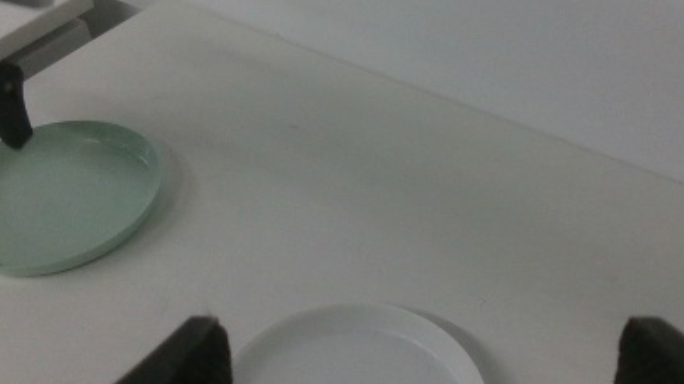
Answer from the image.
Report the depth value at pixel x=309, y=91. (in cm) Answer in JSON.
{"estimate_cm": 83.0}

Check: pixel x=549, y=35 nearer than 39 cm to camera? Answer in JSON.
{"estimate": false}

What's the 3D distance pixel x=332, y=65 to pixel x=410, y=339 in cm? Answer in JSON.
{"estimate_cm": 36.4}

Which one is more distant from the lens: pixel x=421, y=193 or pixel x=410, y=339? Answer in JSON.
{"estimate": "pixel x=421, y=193"}

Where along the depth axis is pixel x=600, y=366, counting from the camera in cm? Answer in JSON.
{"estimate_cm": 56.8}

